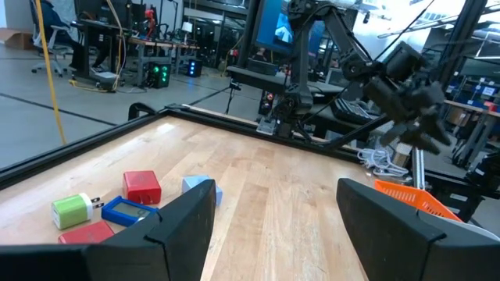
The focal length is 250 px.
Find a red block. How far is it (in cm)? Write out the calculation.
Location: (141, 186)
Edges: (123, 187), (160, 187)
Span in the image = 160 − 123 = 37 px
Real span ≈ 5.1 cm
Distance = focal length × real span ÷ span in the image = 250 × 5.1 ÷ 37 = 34.5 cm
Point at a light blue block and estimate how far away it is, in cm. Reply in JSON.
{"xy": [188, 180], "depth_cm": 40.8}
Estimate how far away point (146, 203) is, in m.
0.367
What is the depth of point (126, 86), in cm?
433.6
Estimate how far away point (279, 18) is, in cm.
114.3
